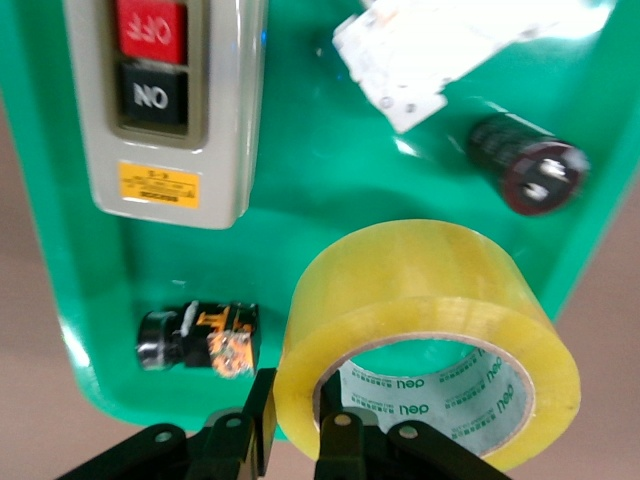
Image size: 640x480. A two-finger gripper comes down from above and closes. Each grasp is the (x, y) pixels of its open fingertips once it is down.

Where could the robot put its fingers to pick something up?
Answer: [[470, 202], [560, 104]]

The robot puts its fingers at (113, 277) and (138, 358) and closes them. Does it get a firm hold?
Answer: No

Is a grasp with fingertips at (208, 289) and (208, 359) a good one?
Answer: Yes

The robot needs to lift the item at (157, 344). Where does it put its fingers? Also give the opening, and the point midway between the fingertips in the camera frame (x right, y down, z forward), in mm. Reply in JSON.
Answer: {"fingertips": [[168, 286], [259, 370]], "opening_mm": 82, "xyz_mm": [-66, 54, 240]}

